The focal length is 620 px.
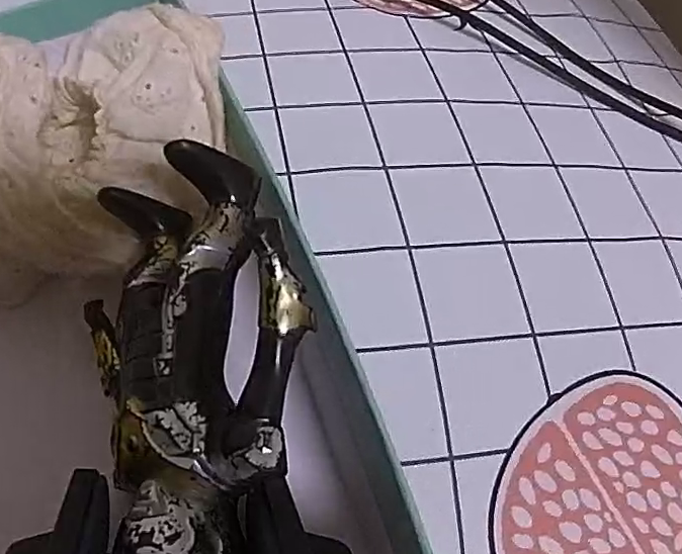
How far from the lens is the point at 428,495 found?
0.443 feet

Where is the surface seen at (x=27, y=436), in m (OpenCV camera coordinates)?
(-0.072, 0.037, 0.128)

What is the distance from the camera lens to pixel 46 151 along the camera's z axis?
0.12 metres

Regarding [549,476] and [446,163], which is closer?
[549,476]

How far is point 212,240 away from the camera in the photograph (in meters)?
0.12

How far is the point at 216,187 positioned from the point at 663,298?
135mm

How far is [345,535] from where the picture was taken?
4.95 inches

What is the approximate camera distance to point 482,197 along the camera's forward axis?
184mm

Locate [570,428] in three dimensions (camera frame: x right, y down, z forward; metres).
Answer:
(0.060, 0.036, 0.147)

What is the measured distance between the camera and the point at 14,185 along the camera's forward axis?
0.12 meters

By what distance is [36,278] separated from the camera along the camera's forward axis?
145 mm

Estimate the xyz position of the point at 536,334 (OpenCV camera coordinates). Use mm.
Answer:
(53, 14, 161)

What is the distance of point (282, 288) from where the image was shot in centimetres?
11.1

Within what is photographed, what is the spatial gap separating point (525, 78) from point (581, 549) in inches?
6.37

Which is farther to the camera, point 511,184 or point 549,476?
point 511,184

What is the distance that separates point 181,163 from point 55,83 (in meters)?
0.04

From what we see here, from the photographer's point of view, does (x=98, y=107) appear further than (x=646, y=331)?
No

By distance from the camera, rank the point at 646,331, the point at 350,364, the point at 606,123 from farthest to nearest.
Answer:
the point at 606,123 → the point at 646,331 → the point at 350,364

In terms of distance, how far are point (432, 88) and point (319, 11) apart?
0.06 metres

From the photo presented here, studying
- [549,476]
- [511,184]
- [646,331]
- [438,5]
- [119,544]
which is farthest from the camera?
[438,5]

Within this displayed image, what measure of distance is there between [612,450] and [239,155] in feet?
0.40

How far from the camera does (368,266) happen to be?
16.7 centimetres

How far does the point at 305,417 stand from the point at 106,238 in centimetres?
6.1
